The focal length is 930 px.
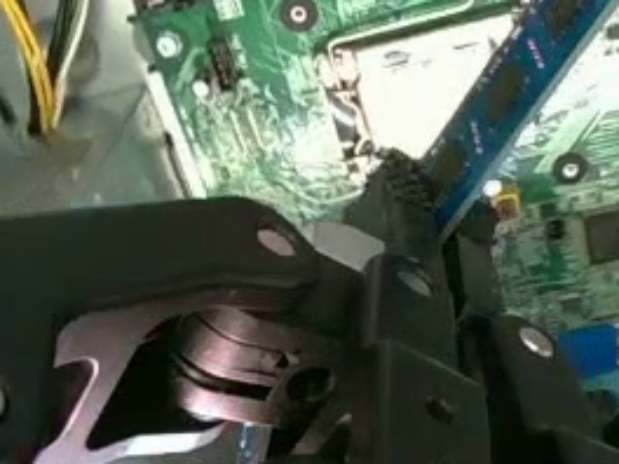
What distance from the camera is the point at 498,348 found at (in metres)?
0.123

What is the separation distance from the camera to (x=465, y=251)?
0.480 ft

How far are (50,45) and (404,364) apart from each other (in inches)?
9.12

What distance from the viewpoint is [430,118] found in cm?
30.5

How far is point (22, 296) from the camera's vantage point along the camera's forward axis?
86 mm

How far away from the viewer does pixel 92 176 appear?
0.260m

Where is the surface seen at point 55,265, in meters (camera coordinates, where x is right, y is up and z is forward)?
(-0.025, -0.003, 0.092)

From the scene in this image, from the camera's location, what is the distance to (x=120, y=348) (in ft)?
0.316

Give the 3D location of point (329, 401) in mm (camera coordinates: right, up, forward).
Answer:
(2, -19, 104)

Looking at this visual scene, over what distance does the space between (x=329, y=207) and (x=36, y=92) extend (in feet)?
0.342

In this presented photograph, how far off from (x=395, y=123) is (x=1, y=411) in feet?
0.805

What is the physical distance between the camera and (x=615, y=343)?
343 mm

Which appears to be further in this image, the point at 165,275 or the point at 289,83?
the point at 289,83

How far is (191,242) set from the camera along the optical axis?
106 mm

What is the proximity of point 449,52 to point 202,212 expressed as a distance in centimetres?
19.8

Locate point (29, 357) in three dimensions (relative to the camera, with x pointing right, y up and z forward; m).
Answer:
(-0.024, -0.011, 0.079)

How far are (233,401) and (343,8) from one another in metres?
0.206

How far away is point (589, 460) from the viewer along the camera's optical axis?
0.309 ft

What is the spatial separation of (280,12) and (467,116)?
15.0 centimetres

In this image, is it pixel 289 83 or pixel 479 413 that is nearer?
pixel 479 413
